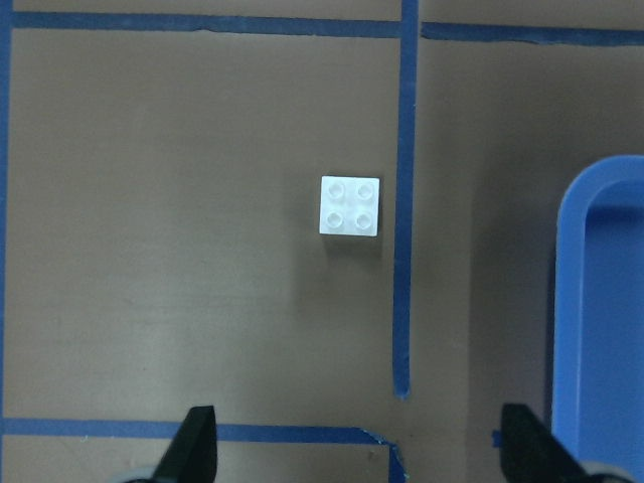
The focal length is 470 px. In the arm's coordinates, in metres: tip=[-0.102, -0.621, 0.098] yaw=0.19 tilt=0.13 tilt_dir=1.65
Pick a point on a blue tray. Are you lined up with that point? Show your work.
Blue tray: at (598, 396)
Where the gripper would land: (344, 343)
Gap right in the picture ≈ 0.149 m
Gap up in the picture ≈ -0.035 m
Picture right, in the arm's axes = (cos(yaw), sin(yaw)) = (cos(0.19), sin(0.19)) = (0.982, 0.189)
Picture up, in the arm's axes = (-sin(yaw), cos(yaw)) = (-0.189, 0.982)
Move = gap right · picture right + gap up · picture up = 0.149 · (0.982, 0.189) + (-0.035) · (-0.189, 0.982) = (0.153, -0.006) m
Goal = tip + move = (-0.102, -0.621) + (0.153, -0.006) = (0.051, -0.627) m
Distance to move = √(0.153² + (-0.006)²) = 0.153 m
Lined up (within 0.02 m)? 0.153 ≥ 0.02, so no
